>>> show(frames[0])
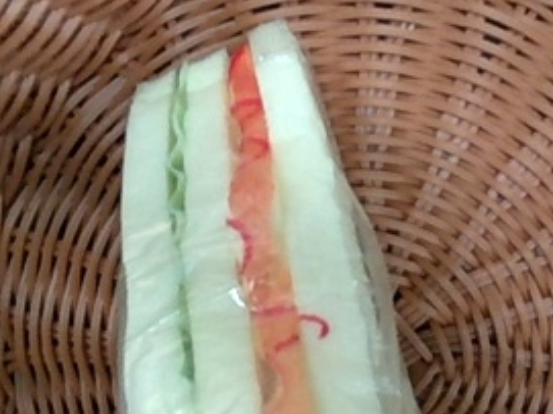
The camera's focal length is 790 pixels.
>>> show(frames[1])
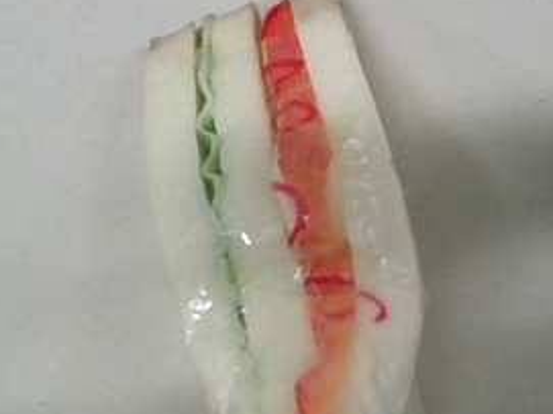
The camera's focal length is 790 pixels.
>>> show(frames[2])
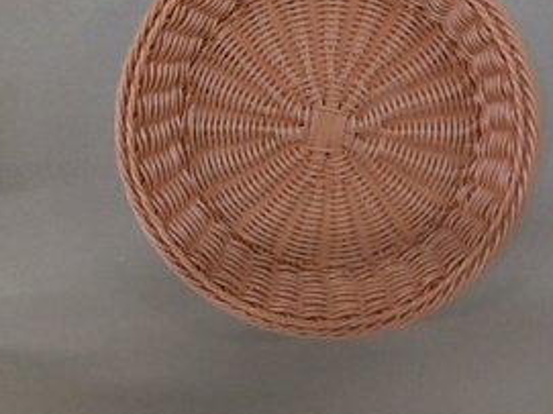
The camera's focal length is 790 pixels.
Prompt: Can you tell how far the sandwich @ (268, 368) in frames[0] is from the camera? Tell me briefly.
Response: The camera is 14.9 centimetres from the sandwich @ (268, 368) in frames[0].

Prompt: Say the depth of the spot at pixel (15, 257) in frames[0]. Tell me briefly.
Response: It's about 24.2 centimetres away.

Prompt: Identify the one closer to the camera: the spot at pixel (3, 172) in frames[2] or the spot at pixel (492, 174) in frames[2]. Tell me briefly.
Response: Going with the spot at pixel (492, 174) in frames[2].

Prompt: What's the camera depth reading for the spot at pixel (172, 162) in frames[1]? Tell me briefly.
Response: I'd estimate 17.5 centimetres.

